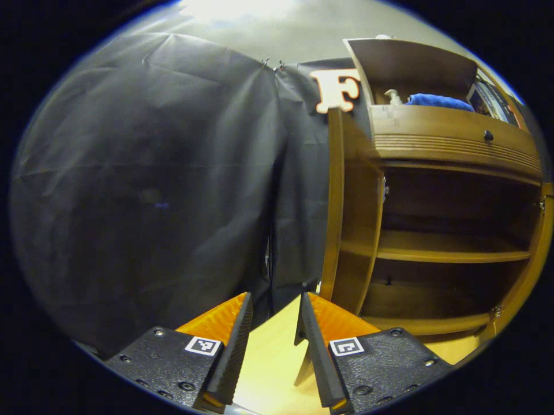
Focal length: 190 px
Q: Say the depth of the point at column 284, row 218. Reply in plain English.
A: 74.9 centimeters from the camera.
Q: The point at column 288, row 192 or the point at column 165, row 107, farther from camera? Reply in plain English.
A: The point at column 288, row 192 is more distant.
Q: How long would a straight line from the point at column 149, row 251 to the point at column 167, row 325 be? Reply in plain English.
A: Looks like 26.7 centimeters.
Q: Find the real distance, not the image one, between the point at column 284, row 218 and the point at column 165, row 107. Reply in plain English.
A: 62.6 centimeters or so.
Q: How far does the camera sit from the point at column 238, row 244? Reply in plain English.
A: 55.1 centimeters or so.
